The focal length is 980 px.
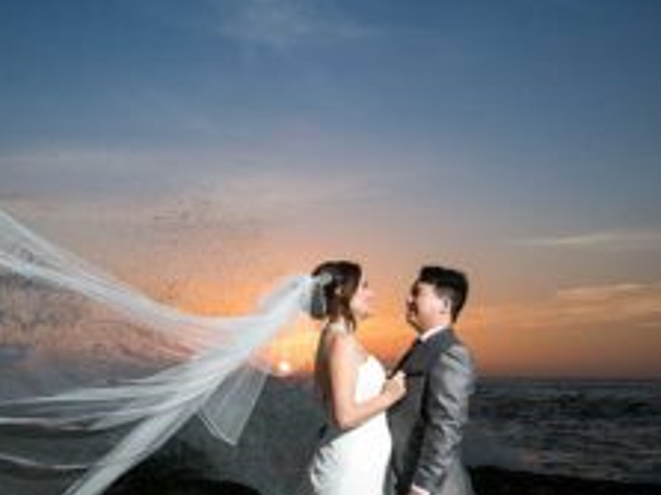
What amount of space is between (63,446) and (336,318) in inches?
62.7

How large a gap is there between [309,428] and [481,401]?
3712cm

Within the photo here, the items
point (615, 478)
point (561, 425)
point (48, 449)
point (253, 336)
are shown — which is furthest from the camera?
point (561, 425)

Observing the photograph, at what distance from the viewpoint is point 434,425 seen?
203 inches

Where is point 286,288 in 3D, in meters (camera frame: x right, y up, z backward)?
(-0.27, -0.26, -5.82)

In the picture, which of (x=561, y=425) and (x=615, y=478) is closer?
(x=615, y=478)

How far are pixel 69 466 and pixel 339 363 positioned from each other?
149 cm

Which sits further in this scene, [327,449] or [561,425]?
[561,425]

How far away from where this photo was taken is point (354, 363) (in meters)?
5.22

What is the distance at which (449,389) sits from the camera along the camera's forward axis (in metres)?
5.16

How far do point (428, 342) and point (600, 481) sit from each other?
1459 centimetres

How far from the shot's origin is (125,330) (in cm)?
527

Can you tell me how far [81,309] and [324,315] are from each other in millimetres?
1319

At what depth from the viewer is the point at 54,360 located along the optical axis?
16.5 feet

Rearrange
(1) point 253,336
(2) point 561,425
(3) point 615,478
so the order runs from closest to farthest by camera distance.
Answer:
(1) point 253,336
(3) point 615,478
(2) point 561,425

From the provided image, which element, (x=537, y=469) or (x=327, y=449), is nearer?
(x=327, y=449)

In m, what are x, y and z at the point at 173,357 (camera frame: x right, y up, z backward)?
(-0.89, -0.63, -5.44)

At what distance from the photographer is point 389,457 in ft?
17.7

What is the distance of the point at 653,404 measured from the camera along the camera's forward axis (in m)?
47.8

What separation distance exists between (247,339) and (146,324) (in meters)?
0.62

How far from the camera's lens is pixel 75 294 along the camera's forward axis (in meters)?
5.07

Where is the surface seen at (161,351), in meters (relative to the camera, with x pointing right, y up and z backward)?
(-0.95, -0.59, -5.42)

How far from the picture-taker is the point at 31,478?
4.72 meters
